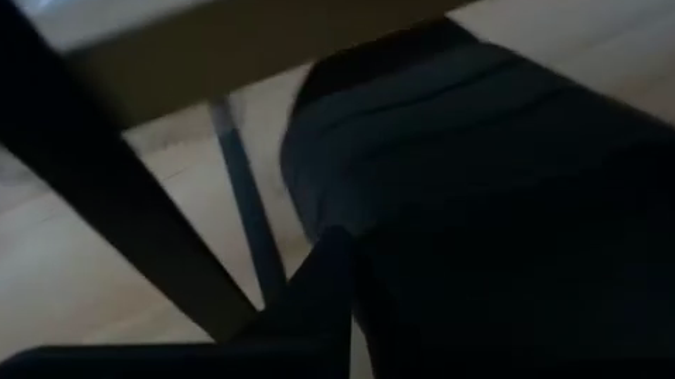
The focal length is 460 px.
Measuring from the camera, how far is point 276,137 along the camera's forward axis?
0.769ft

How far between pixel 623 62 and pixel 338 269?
218 mm

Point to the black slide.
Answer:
[493, 212]

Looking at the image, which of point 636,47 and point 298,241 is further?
point 636,47

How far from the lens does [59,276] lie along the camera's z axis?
0.204m

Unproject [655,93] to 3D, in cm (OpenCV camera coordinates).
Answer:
(14.7, -4.5, 21.7)

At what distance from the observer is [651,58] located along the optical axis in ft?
0.753

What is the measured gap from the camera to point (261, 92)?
0.838ft

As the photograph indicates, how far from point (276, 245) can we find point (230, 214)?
0.098 feet

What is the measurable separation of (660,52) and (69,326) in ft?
0.997

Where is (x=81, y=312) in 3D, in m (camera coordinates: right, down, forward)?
(-0.111, 0.053, 0.192)

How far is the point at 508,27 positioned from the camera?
258 millimetres

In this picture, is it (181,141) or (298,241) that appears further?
(181,141)

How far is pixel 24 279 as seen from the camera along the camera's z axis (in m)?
0.205

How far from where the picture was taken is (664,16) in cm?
24.5

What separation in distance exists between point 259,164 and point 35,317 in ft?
0.396

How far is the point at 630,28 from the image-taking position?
24.4 cm

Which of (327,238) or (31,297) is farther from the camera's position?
(31,297)
